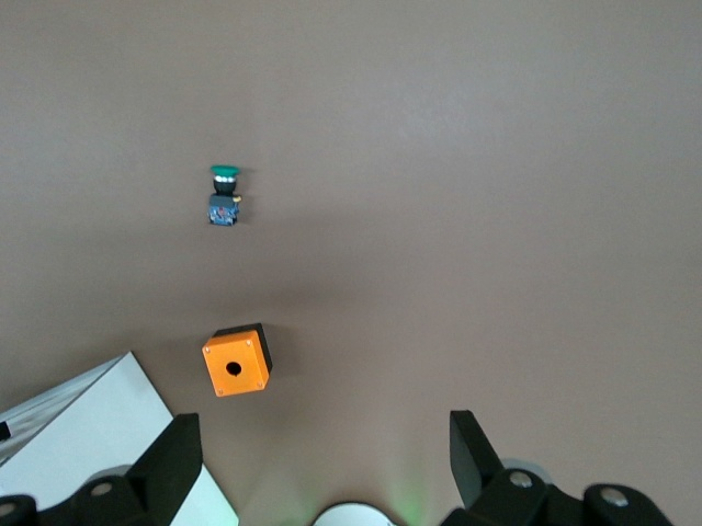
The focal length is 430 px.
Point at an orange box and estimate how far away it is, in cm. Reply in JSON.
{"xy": [237, 358], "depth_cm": 58.9}
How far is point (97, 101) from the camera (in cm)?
56.4
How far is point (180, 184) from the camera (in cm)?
59.0
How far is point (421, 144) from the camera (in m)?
0.572
